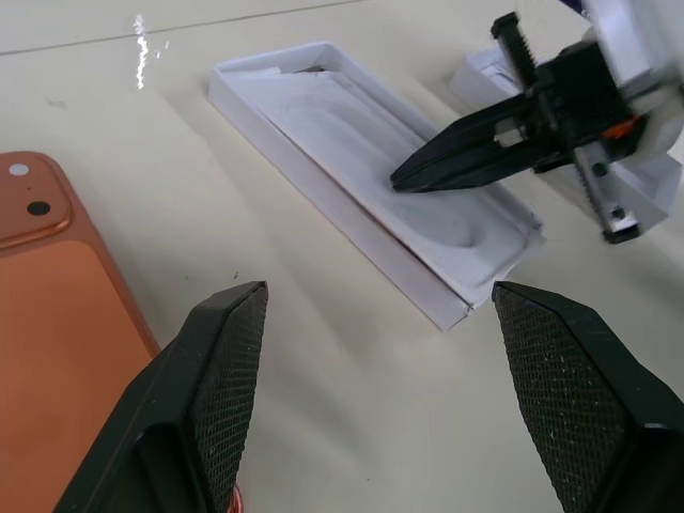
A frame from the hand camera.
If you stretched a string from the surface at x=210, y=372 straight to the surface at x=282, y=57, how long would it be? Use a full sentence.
Taking depth into account, the surface at x=210, y=372 and the surface at x=282, y=57 are 226 millimetres apart.
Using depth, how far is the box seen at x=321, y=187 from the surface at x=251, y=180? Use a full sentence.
The distance of the box seen at x=321, y=187 from the surface at x=251, y=180 is about 35 millimetres.
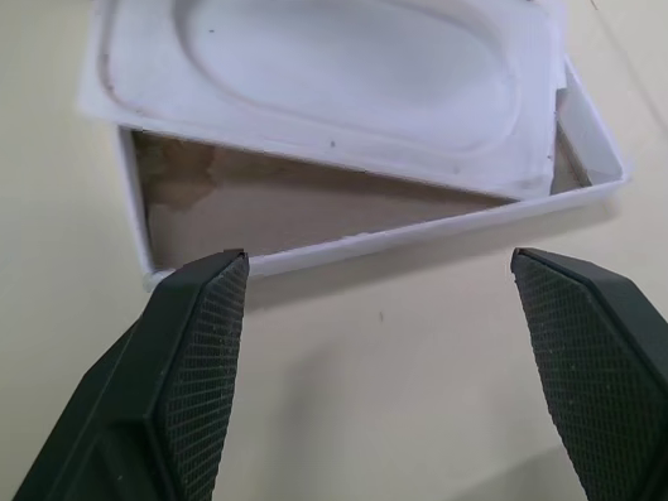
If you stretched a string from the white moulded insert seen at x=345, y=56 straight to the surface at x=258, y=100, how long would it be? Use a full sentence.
Taking depth into account, the white moulded insert seen at x=345, y=56 and the surface at x=258, y=100 are 39 millimetres apart.
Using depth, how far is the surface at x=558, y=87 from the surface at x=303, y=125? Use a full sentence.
The distance of the surface at x=558, y=87 from the surface at x=303, y=125 is about 123 millimetres.
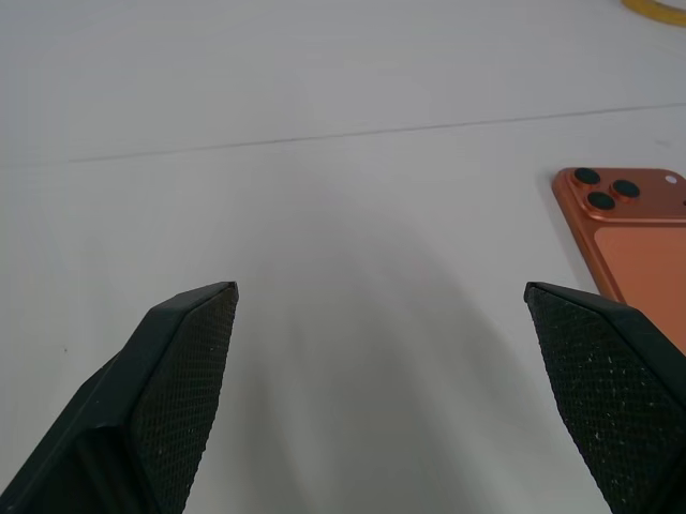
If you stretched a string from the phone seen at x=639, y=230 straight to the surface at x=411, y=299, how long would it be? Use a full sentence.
Taking depth into account, the phone seen at x=639, y=230 and the surface at x=411, y=299 are 123 millimetres apart.
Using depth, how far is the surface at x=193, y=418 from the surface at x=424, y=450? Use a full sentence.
The distance of the surface at x=193, y=418 from the surface at x=424, y=450 is about 92 millimetres.
